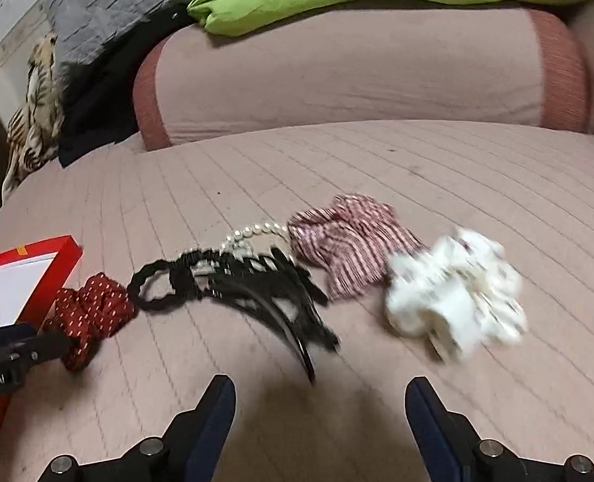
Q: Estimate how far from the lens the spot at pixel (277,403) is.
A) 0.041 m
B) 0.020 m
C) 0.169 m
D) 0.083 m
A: C
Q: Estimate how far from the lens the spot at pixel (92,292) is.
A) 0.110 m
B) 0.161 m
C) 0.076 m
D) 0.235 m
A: D
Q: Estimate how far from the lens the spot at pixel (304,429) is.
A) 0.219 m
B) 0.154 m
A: B
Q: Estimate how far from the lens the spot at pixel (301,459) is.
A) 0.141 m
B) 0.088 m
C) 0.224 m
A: A
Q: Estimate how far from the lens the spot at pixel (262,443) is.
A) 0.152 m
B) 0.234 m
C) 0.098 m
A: A
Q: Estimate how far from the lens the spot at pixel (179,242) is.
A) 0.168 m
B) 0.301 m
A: B
